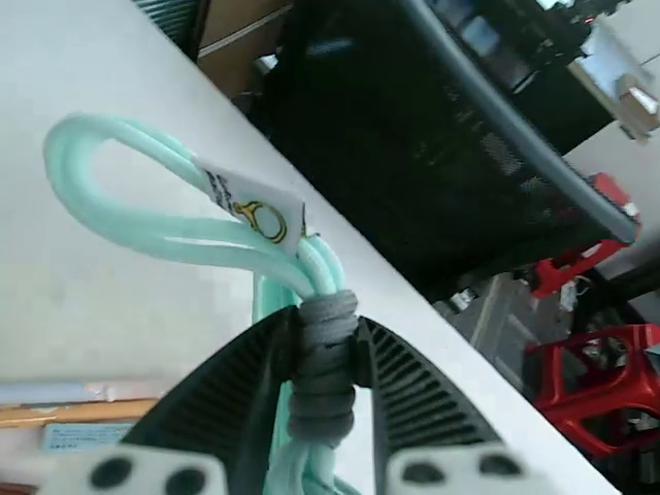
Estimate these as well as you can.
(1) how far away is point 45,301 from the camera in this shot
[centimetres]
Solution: 32.5 centimetres.
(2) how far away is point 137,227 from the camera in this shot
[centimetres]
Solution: 13.7 centimetres.
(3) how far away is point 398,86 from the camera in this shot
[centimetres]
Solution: 56.3 centimetres.
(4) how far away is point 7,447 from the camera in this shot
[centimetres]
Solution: 27.8 centimetres.
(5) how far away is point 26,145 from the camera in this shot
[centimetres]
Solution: 36.4 centimetres.
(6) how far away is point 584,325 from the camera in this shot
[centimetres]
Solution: 211.2 centimetres.
